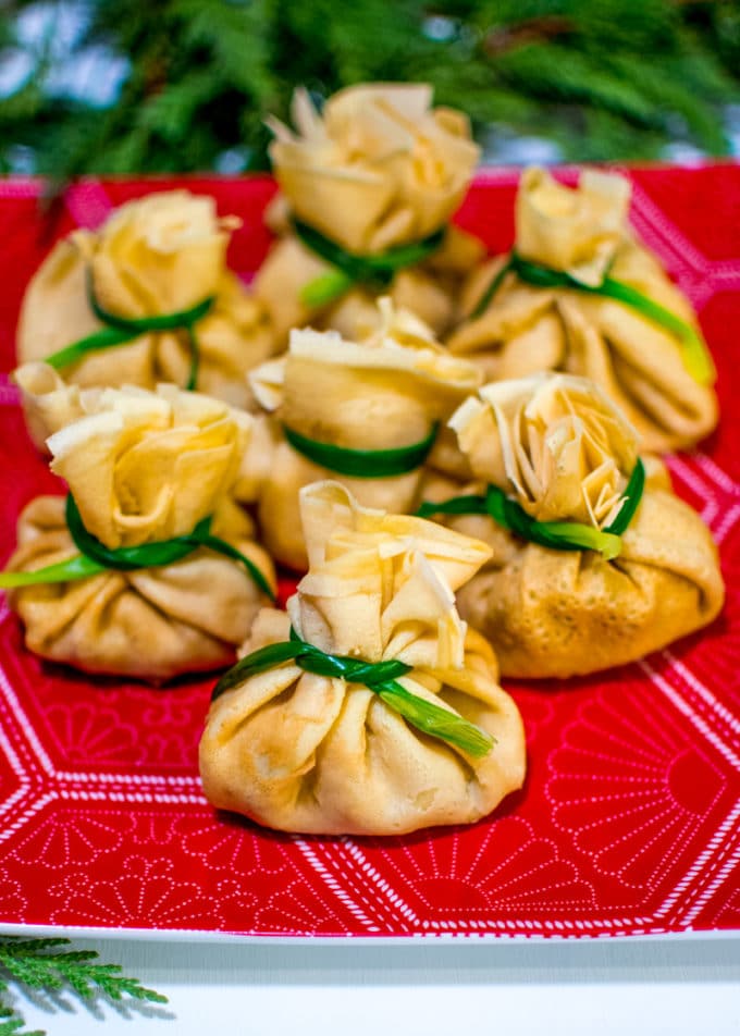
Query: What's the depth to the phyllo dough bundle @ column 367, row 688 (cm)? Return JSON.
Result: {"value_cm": 39.5}
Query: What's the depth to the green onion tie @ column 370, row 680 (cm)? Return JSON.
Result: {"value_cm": 39.2}
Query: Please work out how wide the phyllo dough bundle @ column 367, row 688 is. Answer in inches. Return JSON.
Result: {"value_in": 2.6}
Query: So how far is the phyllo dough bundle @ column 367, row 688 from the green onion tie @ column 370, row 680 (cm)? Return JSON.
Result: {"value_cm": 0.4}
